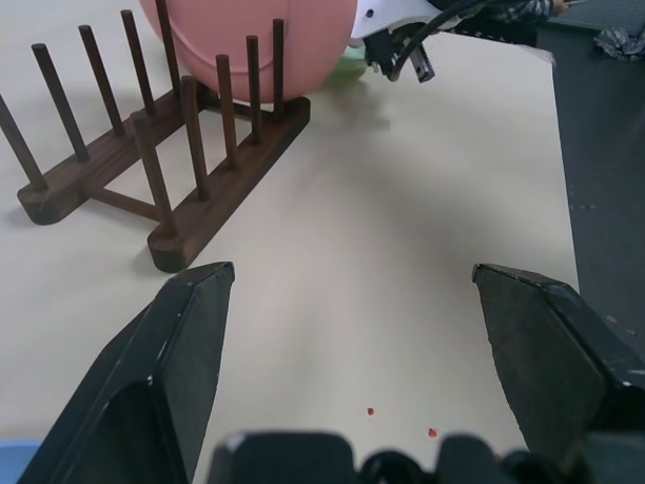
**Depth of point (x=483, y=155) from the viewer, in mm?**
336 mm

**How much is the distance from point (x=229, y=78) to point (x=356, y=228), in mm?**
117 mm

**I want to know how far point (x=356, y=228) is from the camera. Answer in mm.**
267 mm

